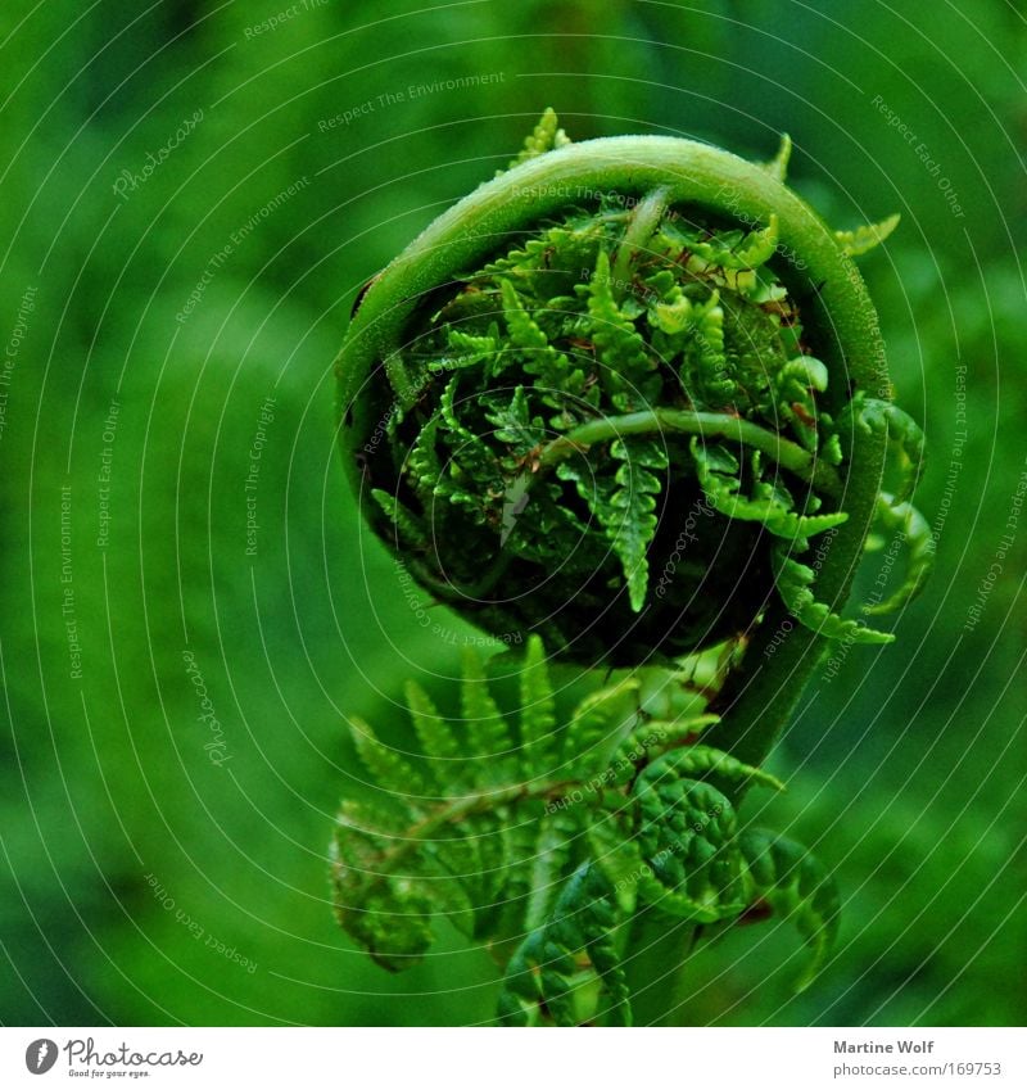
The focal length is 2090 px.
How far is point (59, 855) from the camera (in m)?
0.25
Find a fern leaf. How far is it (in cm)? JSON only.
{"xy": [633, 510], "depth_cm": 17.4}
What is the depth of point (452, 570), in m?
0.18
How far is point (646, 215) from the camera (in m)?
0.18
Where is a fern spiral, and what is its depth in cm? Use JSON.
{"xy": [612, 536], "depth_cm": 17.3}
